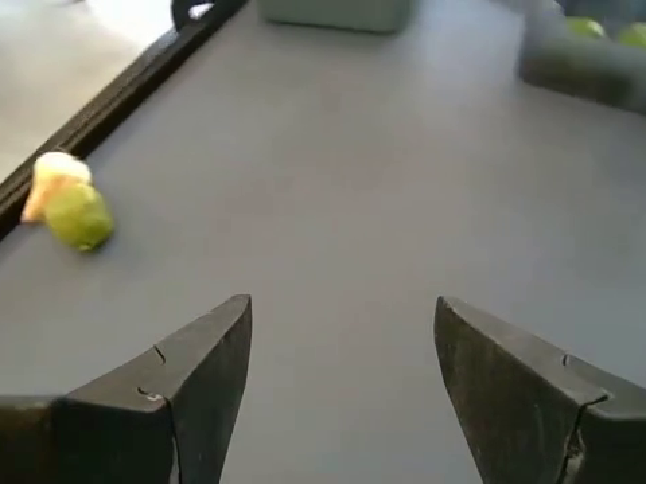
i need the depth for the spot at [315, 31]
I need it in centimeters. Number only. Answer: 48.7
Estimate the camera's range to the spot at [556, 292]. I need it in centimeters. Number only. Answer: 29.9
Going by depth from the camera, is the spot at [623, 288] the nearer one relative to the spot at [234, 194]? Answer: Yes.
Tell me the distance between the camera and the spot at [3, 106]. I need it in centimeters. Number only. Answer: 188.2
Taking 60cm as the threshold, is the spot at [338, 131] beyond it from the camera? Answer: No.
